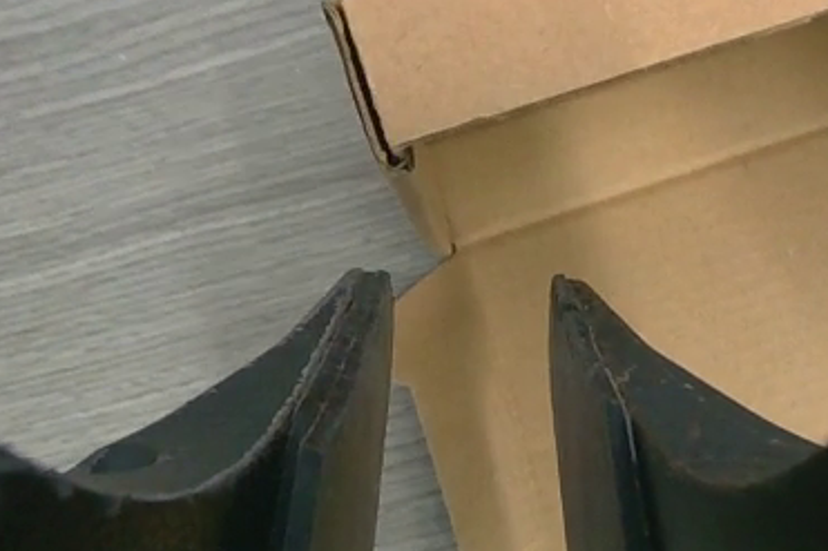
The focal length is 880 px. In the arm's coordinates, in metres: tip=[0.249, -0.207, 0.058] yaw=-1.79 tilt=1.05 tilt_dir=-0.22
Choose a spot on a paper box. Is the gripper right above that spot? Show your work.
Paper box: at (688, 99)
Spot straight below the gripper: (471, 311)
Gap right in the picture ≈ 0.049 m
Gap up in the picture ≈ 0.047 m
Picture right, in the arm's axes = (cos(yaw), sin(yaw)) = (cos(-1.79), sin(-1.79)) = (-0.217, -0.976)
Picture up, in the arm's axes = (-sin(yaw), cos(yaw)) = (0.976, -0.217)
Move = gap right × picture right + gap up × picture up = 0.049 × (-0.217, -0.976) + 0.047 × (0.976, -0.217) = (0.035, -0.058) m
Target = tip + move = (0.249, -0.207) + (0.035, -0.058) = (0.284, -0.265) m
Distance to move = √(0.035² + (-0.058)²) = 0.068 m
Lined up (within 0.02 m)? 0.068 ≥ 0.02, so no
